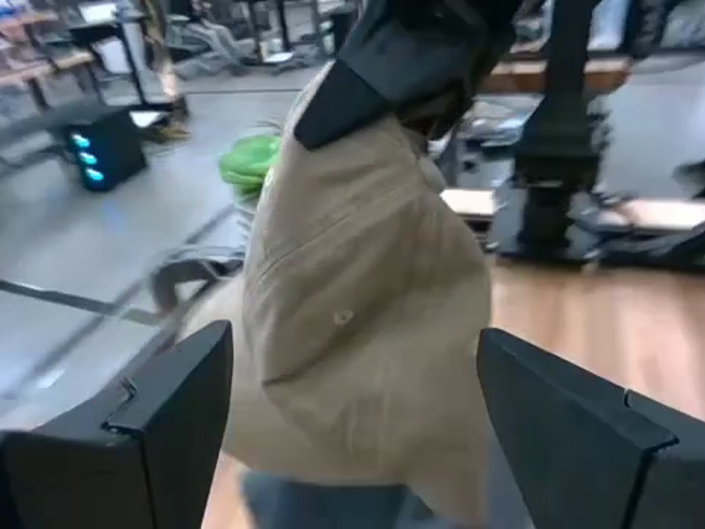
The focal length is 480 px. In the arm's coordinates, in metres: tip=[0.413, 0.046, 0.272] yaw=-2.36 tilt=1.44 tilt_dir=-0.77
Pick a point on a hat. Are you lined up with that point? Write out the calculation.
Hat: at (363, 324)
Where the gripper would land if lowered vertically: below the image
Error right in the image ≈ -0.002 m
Error up in the image ≈ 0.085 m
Image right, in the arm's axes = (cos(yaw), sin(yaw)) = (cos(-2.36), sin(-2.36)) = (-0.710, -0.704)
Image up, in the arm's axes = (-sin(yaw), cos(yaw)) = (0.704, -0.710)
Move = error right · image right + error up · image up = -0.002 · (-0.710, -0.704) + 0.085 · (0.704, -0.710) = (0.061, -0.059) m
Target = tip + move = (0.413, 0.046) + (0.061, -0.059) = (0.474, -0.013) m
Length of the move = √(0.061² + (-0.059)²) = 0.085 m
Lined up (within 0.02 m)? 0.085 ≥ 0.02, so no
